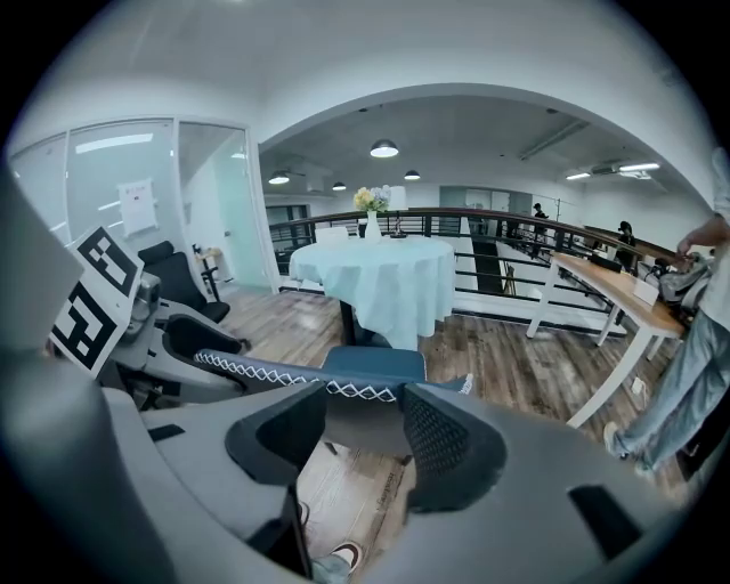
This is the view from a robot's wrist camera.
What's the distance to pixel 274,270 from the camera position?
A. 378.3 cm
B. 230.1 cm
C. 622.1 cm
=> B. 230.1 cm
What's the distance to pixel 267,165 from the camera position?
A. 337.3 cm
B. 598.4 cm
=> A. 337.3 cm
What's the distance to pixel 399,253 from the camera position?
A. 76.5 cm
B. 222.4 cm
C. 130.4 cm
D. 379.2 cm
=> A. 76.5 cm
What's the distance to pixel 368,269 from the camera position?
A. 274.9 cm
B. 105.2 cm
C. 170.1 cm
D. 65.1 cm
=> D. 65.1 cm
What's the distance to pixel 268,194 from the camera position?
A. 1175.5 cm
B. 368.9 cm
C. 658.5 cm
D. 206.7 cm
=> B. 368.9 cm
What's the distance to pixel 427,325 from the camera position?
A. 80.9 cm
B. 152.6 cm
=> A. 80.9 cm
